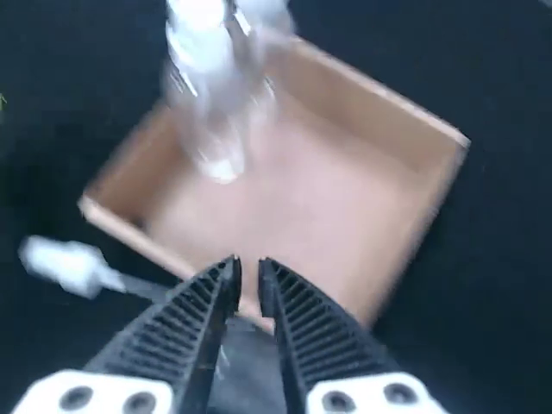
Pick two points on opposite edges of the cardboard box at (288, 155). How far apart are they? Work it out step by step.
Actual size ~ 12.9 cm
Edges: (231, 253), (342, 64)
Size in the image = sqrt((342 - 231)**2 + (253 - 64)**2) = 219 px
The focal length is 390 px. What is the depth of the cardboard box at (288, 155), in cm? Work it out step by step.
Distance = focal length * actual size / size in the image = 390 * 12.9 / 219 = 23.0 cm
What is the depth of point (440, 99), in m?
0.27
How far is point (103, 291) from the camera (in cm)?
23.4
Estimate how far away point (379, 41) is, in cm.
27.4
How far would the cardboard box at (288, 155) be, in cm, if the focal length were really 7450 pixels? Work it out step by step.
Distance = focal length * actual size / size in the image = 7450 * 12.9 / 219 = 438.8 cm
